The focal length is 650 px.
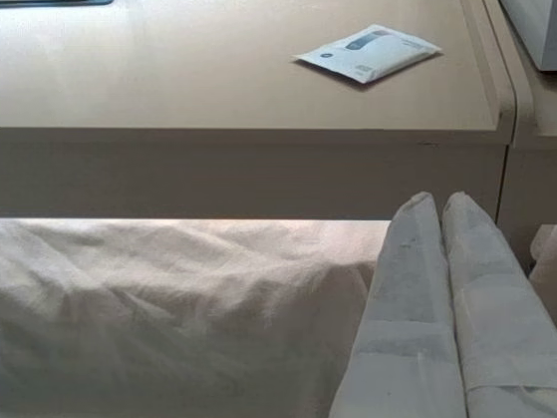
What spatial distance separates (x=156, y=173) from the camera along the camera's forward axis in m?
0.61

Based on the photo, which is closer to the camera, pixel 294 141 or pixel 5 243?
pixel 294 141

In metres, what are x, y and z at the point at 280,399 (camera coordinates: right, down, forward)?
(0.003, 0.260, 0.880)

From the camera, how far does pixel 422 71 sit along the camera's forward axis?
2.100 feet

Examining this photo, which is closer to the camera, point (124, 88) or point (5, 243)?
point (124, 88)

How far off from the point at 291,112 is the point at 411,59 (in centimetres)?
15.1

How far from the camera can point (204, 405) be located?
2.980ft

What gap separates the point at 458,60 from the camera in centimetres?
65.6

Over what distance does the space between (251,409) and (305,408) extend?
3.02 inches

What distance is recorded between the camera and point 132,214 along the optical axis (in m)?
0.65

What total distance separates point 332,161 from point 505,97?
0.523 ft

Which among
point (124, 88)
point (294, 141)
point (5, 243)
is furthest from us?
point (5, 243)

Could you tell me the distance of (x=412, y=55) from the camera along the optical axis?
0.66 meters

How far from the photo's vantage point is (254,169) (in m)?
0.59

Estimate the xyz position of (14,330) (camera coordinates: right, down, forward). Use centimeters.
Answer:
(-35.4, 16.8, 93.8)

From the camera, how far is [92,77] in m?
0.67

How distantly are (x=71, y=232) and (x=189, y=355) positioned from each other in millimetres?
243

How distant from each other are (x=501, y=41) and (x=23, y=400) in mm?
791

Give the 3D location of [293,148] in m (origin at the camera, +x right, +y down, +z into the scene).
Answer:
(0.014, -0.052, 0.577)

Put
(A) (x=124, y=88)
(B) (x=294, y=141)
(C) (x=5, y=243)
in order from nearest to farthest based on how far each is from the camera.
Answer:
(B) (x=294, y=141) → (A) (x=124, y=88) → (C) (x=5, y=243)

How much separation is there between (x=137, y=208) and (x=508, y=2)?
18.20 inches

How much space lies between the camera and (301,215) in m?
0.62
